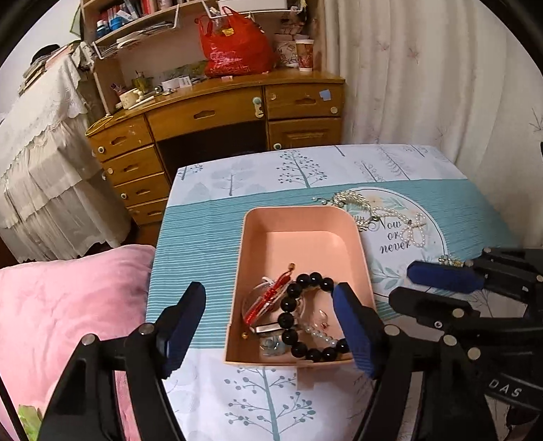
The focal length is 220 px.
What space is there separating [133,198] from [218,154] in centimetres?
51.7

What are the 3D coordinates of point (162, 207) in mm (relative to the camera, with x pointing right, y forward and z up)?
(-591, 1085, 74)

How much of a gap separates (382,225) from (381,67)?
0.590 meters

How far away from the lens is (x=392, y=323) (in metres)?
0.193

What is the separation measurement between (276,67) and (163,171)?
2.712ft

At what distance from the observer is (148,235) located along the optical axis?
1152mm

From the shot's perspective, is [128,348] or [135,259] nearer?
[128,348]

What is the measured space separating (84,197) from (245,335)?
112.1 centimetres

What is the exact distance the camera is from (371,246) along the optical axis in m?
0.265

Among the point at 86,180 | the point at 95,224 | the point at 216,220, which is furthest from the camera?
the point at 95,224

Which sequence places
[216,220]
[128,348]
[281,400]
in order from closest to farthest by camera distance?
[128,348] → [281,400] → [216,220]

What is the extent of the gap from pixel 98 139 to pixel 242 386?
3.525 feet

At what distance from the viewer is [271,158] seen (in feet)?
1.388

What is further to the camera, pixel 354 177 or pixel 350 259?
pixel 354 177

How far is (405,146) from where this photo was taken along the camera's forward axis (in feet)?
1.478

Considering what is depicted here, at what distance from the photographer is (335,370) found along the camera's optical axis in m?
0.169

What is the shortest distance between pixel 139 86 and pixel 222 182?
1.149 metres

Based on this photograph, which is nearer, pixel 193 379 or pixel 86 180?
pixel 193 379

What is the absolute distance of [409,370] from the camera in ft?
0.160

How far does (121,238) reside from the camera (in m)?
1.048

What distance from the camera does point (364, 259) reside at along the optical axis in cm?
20.1

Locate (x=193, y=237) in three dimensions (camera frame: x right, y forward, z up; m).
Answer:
(-0.112, 0.298, -0.023)

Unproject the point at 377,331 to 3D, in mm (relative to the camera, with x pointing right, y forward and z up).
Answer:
(43, 72, -44)
